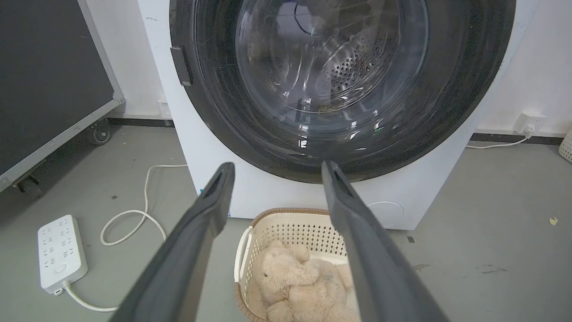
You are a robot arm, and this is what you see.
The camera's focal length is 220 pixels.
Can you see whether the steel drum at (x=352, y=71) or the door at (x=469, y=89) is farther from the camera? the steel drum
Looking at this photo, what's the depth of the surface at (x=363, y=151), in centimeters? 41.1 cm
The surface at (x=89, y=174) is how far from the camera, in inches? 34.5 in
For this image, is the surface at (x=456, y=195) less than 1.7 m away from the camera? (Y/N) Y
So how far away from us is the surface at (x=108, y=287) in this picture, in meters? 0.526 m
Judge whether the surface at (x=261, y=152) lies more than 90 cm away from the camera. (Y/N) N
